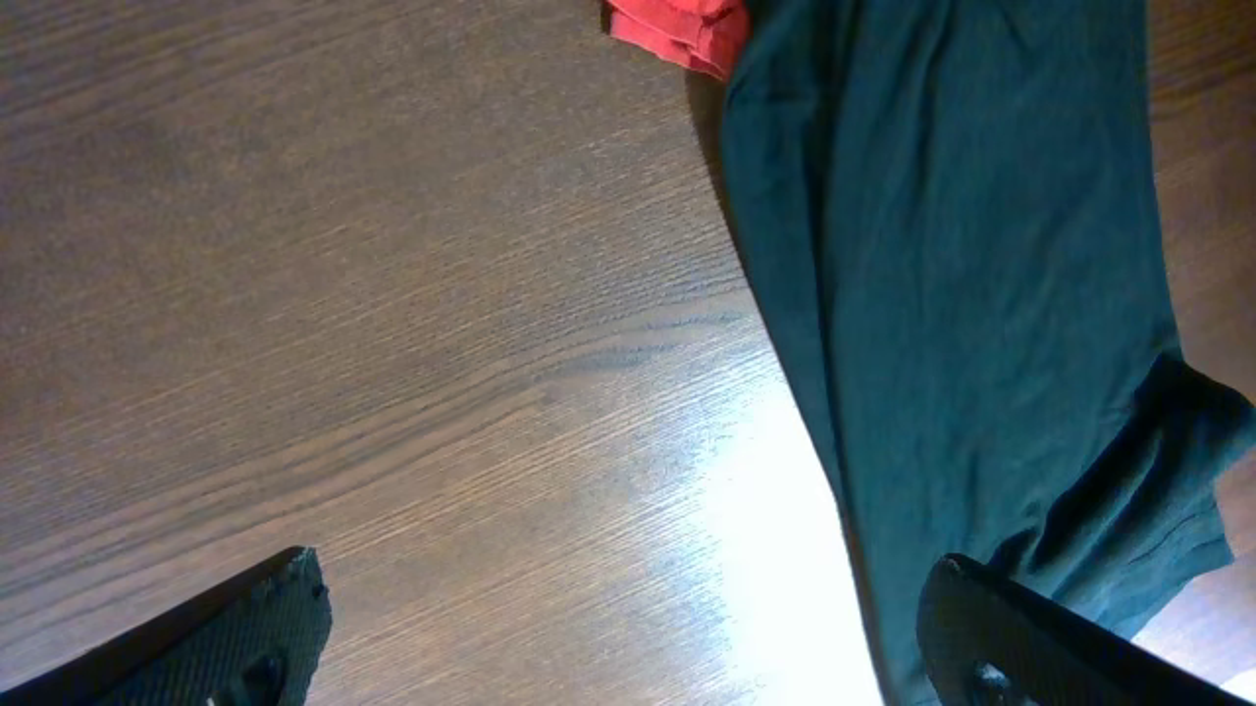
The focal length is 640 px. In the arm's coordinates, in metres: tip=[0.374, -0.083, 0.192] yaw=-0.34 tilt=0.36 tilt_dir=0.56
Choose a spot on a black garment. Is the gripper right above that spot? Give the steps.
Black garment: pixel (1027, 438)
Where the gripper would land: (523, 365)
Offset right in the image ≈ 0.263 m
Offset up in the image ≈ -0.046 m
Image right, in the arm's axes = (cos(yaw), sin(yaw)) = (cos(-0.34), sin(-0.34)) = (0.943, -0.333)
Image up, in the arm's axes = (-sin(yaw), cos(yaw)) = (0.333, 0.943)
Move = offset right × image right + offset up × image up = 0.263 × (0.943, -0.333) + (-0.046) × (0.333, 0.943) = (0.233, -0.131) m
Target = tip + move = (0.374, -0.083) + (0.233, -0.131) = (0.607, -0.214) m
Distance to move = √(0.233² + (-0.131)²) = 0.267 m
Lined up (within 0.02 m)? 0.267 ≥ 0.02, so no
